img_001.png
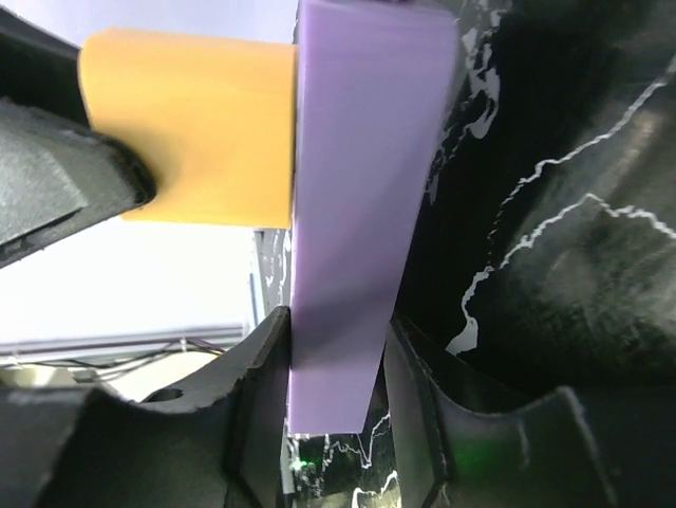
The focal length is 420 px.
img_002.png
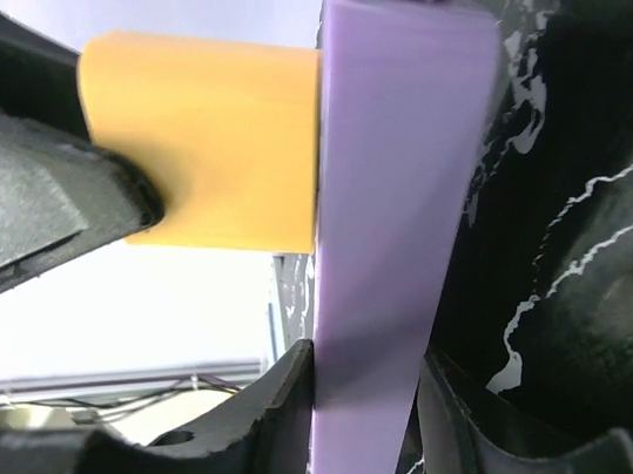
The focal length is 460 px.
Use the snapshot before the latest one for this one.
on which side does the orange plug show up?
left

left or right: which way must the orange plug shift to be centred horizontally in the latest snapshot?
right

